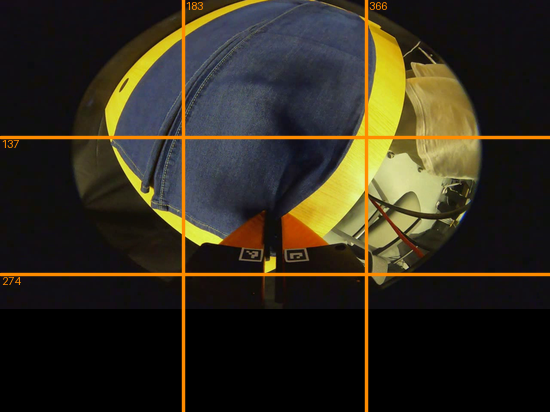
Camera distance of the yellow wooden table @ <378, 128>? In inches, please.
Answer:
approx. 4.5 inches
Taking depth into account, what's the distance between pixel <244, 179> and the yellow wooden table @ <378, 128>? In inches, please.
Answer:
approx. 5.8 inches
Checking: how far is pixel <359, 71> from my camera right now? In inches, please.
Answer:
approx. 4.0 inches
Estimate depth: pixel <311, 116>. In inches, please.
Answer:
approx. 4.2 inches
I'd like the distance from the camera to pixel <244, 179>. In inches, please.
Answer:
approx. 4.5 inches
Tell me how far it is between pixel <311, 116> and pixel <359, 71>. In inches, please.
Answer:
approx. 3.7 inches
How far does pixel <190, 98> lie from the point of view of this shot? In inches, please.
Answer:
approx. 4.3 inches
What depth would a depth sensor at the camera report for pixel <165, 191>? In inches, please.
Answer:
approx. 4.5 inches
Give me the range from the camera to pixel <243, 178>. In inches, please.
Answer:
approx. 4.5 inches
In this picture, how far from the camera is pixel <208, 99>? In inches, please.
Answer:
approx. 4.3 inches
